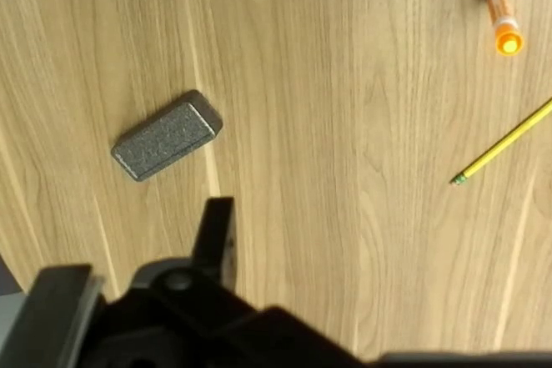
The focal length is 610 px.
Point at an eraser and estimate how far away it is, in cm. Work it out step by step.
Position in the image: (168, 135)
Edges: (151, 115), (181, 158)
Apparent span = √((181 − 151)² + (158 − 115)²) = 52 px
Physical span ≈ 5.7 cm
Depth = focal length × physical span ÷ apparent span = 610 × 5.7 ÷ 52 = 66.9 cm
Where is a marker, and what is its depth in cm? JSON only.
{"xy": [499, 12], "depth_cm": 50.0}
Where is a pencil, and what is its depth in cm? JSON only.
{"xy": [529, 123], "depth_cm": 58.8}
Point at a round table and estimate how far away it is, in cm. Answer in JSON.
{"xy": [303, 65], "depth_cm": 61.1}
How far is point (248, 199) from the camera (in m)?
0.714
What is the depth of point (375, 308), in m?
0.763
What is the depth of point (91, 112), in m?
0.699
